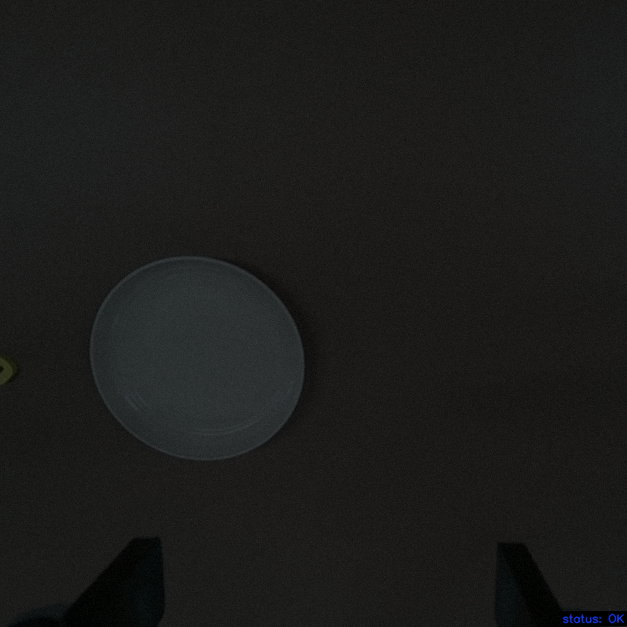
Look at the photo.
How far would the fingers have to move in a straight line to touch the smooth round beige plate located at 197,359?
approximately 41.8 centimeters

